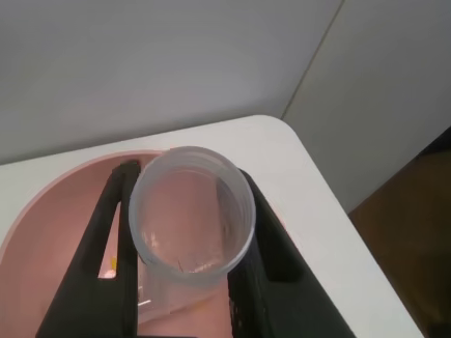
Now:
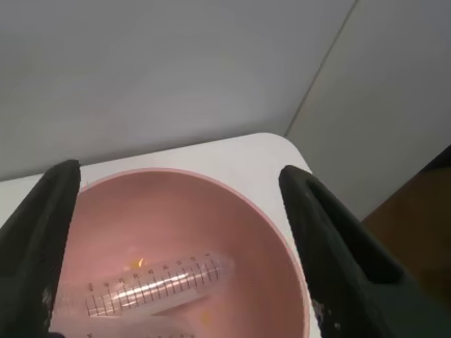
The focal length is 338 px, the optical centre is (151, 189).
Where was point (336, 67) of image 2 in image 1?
[335, 47]
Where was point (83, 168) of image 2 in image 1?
[75, 152]
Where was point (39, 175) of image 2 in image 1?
[29, 160]
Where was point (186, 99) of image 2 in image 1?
[179, 79]
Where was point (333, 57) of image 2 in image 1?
[332, 36]
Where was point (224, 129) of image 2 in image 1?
[219, 111]
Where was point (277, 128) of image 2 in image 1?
[273, 110]
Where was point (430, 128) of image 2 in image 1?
[430, 111]
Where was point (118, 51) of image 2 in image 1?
[107, 28]
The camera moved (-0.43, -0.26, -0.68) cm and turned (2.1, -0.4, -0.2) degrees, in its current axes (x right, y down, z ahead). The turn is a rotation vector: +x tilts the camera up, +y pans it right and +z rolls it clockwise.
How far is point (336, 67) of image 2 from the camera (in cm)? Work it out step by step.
Same point in image 1: (335, 47)
Lens distortion: small
With the camera's turn undone = (335, 47) rotated by (-2.1, 0.4, 0.2) degrees = (336, 61)
Disparity in y = 61 - 67 = -6 px, too small to triangulate
Estimated depth ≈ 29.5 cm
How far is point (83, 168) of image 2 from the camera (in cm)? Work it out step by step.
Same point in image 1: (75, 152)
Lens distortion: small
With the camera's turn undone = (75, 152) rotated by (-2.1, 0.4, 0.2) degrees = (78, 164)
Disparity in x = 78 - 83 = -5 px, too small to triangulate
Estimated depth ≈ 30.1 cm
